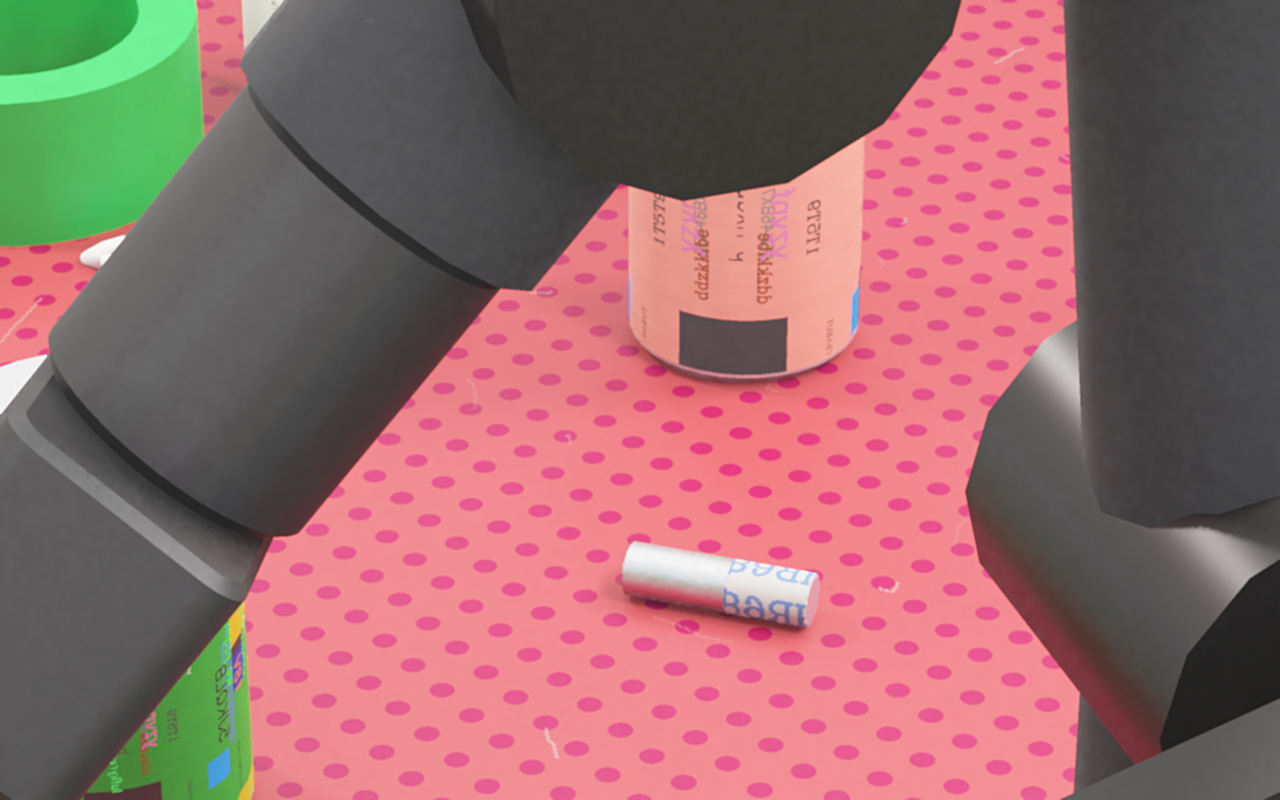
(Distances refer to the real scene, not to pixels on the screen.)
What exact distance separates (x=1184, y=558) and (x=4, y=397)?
0.33m

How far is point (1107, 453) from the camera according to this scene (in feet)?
2.89

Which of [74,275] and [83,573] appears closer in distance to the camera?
[83,573]

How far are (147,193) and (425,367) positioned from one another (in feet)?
1.97

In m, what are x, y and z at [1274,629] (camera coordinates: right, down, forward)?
(0.119, 0.043, 0.862)

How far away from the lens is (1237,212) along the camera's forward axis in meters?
0.83

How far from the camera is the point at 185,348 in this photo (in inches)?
30.50

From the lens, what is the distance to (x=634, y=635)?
119.3cm

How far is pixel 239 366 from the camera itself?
774 mm

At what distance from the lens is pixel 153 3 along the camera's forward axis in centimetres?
139.3

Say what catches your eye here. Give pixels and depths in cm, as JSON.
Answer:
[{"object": "battery", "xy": [720, 584], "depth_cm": 119.3}]

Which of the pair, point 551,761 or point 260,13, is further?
point 260,13

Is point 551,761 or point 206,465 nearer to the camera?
point 206,465

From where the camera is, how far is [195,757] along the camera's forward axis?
109.2 cm

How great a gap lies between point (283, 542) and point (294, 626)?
0.04 m

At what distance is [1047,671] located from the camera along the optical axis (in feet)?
3.87

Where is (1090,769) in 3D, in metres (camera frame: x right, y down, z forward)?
(0.091, 0.075, 0.929)

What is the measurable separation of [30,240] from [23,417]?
23.82 inches
